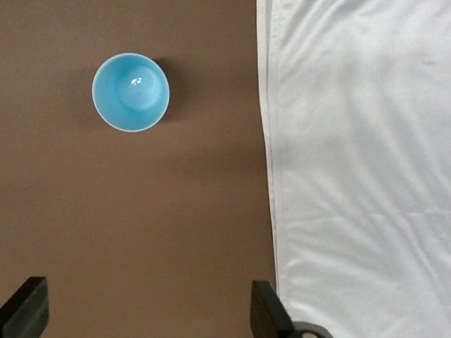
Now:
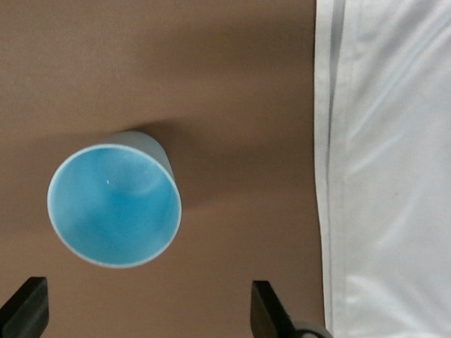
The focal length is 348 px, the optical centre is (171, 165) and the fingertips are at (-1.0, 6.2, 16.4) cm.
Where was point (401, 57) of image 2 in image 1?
[308, 19]
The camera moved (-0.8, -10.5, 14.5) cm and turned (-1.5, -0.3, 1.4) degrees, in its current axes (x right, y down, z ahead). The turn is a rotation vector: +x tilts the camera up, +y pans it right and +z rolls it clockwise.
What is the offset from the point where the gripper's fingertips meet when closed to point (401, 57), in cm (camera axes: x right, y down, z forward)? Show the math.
In image 1: (308, 19)
Lens distortion: small
Without the rotation = (308, 19) rotated by (1.5, 0.3, -1.4) degrees = (308, 4)
Parallax in x = 308 − 401 = -93 px
Pixels from centre = 308 − 171 = 137 px
Depth = (focal length × move right − pixels from centre × move ahead) / parallax = (348 × (-0.8) − 137 × 14.5) / (-93) = (-278.4 − 1986.5) / (-93) = -2264.9 / (-93) = 24.4 cm
Right of the camera ≈ 16.3 cm
Down from the camera ≈ -7.7 cm
From the fingertips = (right, down, depth) − fingertips = (16.3, -7.7, 24.4) − (-1.0, 6.2, 16.4) = (17.3, -13.9, 8.0) cm
Between the fingers? no
